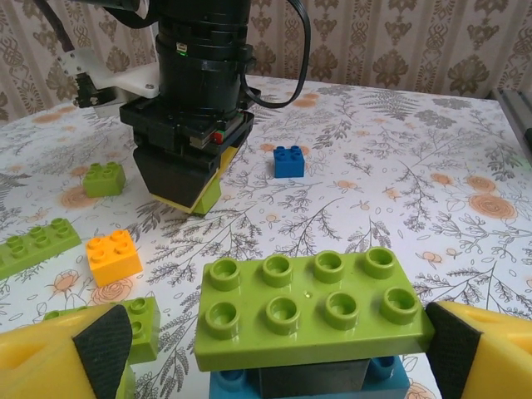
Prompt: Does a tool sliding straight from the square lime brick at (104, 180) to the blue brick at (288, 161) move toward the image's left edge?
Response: No.

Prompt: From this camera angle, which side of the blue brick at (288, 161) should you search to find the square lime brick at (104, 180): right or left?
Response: Left.

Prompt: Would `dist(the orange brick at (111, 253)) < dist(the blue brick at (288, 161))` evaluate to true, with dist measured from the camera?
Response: Yes.

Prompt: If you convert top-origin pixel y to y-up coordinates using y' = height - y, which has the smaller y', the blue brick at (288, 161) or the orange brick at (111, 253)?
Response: The orange brick.

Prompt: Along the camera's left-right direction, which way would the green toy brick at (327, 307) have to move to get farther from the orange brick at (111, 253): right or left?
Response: Right.

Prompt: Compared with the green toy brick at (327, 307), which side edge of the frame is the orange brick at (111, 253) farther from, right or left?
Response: Right.

